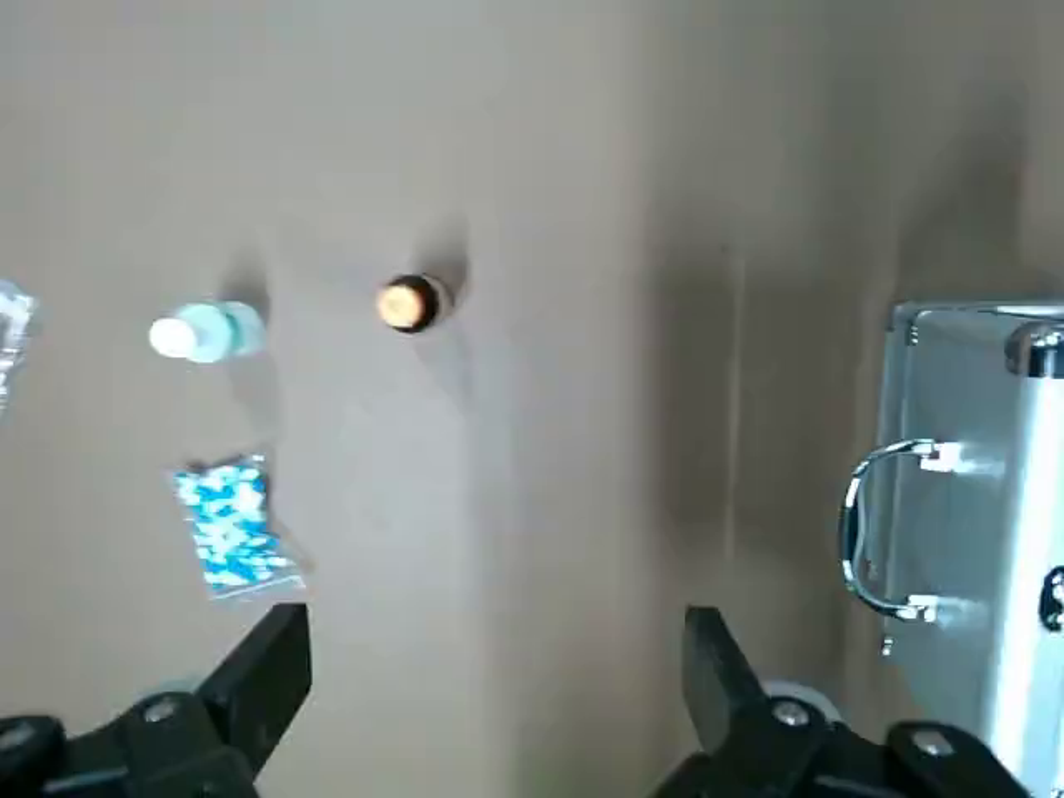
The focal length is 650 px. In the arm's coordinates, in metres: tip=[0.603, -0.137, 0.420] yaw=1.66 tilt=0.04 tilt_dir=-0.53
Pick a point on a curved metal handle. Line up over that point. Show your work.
Curved metal handle: pixel (918, 607)
Where the gripper would land: (544, 391)
Error right in the image ≈ 0.230 m
Error up in the image ≈ -0.106 m
Image right, in the arm's axes = (cos(yaw), sin(yaw)) = (cos(1.66), sin(1.66)) = (-0.089, 0.996)
Image up, in the arm's axes = (-sin(yaw), cos(yaw)) = (-0.996, -0.089)
Move = error right · image right + error up · image up = 0.230 · (-0.089, 0.996) + (-0.106) · (-0.996, -0.089) = (0.085, 0.239) m
Goal = tip + move = (0.603, -0.137) + (0.085, 0.239) = (0.688, 0.102) m
Distance to move = √(0.085² + 0.239²) = 0.254 m
Lined up to begin with (within 0.02 m)? 0.254 ≥ 0.02, so no
